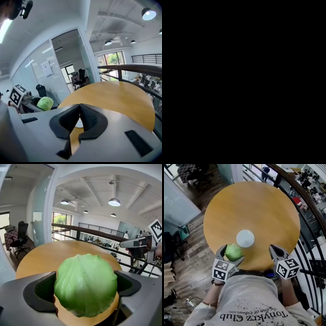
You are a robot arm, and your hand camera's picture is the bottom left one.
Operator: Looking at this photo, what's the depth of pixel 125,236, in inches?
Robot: 162.9
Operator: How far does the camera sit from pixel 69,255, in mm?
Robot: 550
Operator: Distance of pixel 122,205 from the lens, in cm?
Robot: 371.7
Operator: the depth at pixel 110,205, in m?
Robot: 4.527
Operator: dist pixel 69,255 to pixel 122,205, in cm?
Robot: 667.6
